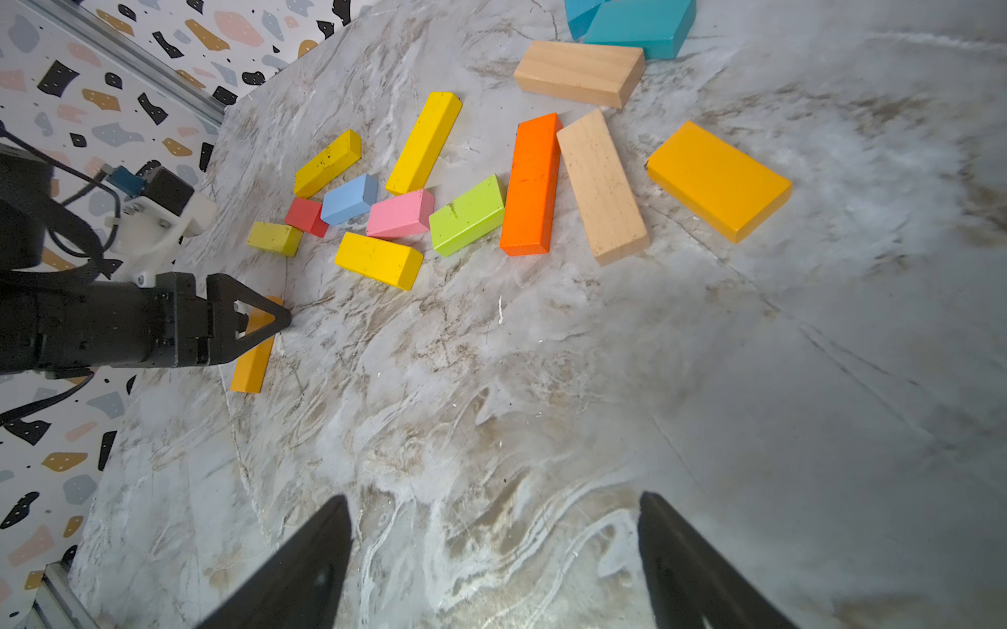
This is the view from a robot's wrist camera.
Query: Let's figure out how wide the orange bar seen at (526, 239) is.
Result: Around 3.1 centimeters.
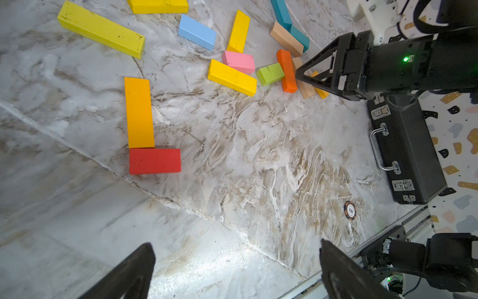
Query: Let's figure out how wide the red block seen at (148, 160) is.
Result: Around 3.0 centimeters.
